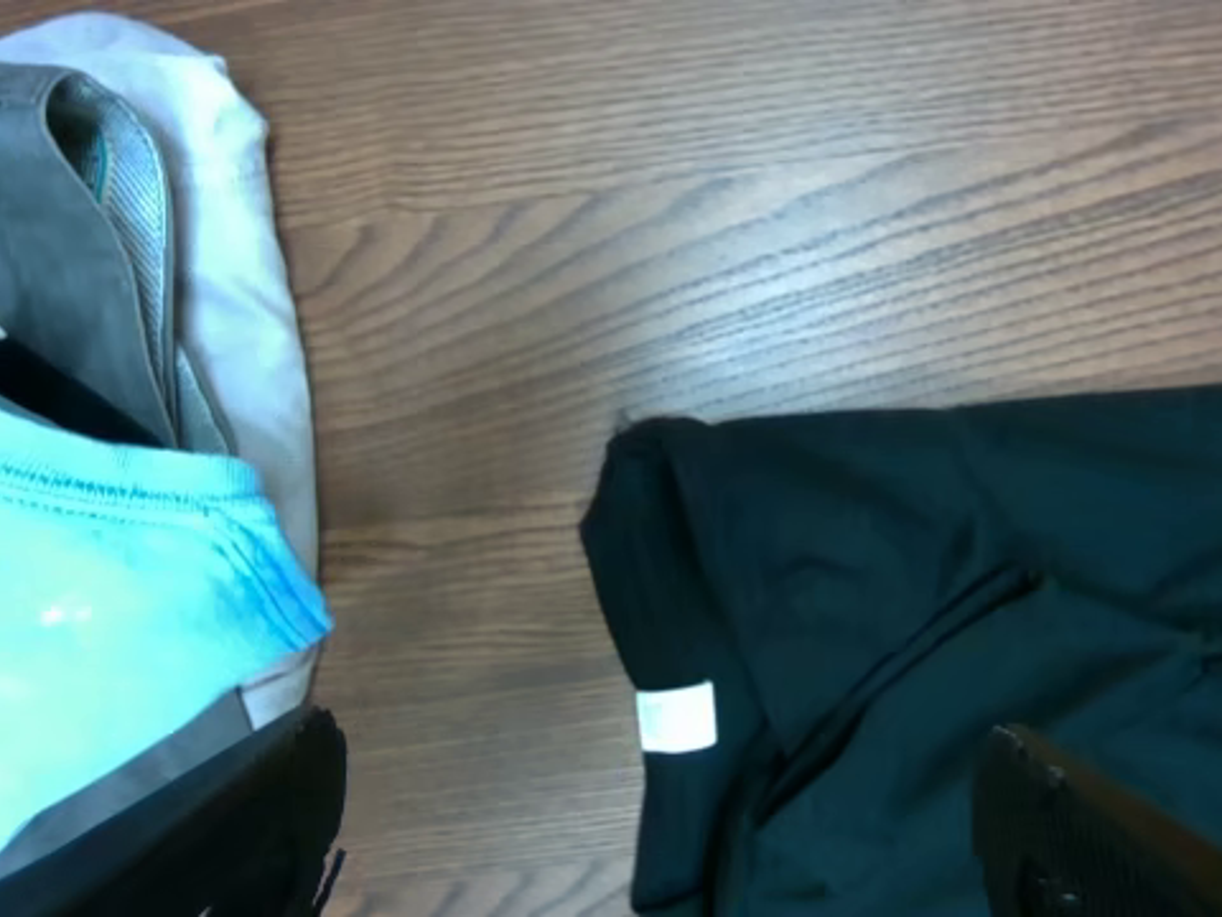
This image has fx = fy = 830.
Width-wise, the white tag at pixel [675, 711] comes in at 1.2 in.
